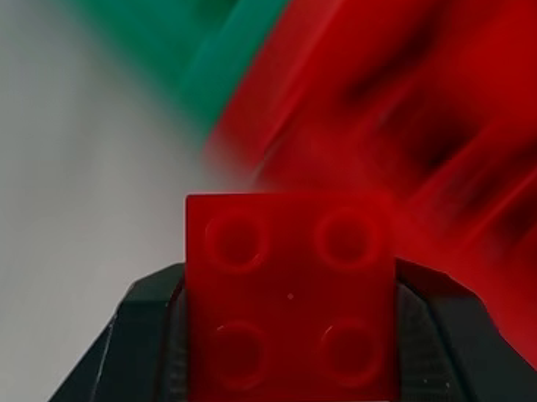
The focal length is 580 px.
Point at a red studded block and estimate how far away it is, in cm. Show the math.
Location: (288, 270)
Edges: (188, 300), (392, 297)
Size in pixels = √((392 - 188)² + (300 - 297)²) = 204 px
True size ≈ 3.0 cm
Depth = focal length · true size / size in pixels = 580 · 3.0 / 204 = 8.5 cm
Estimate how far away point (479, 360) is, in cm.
6.5
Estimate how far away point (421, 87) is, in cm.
15.4
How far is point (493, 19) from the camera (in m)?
0.16
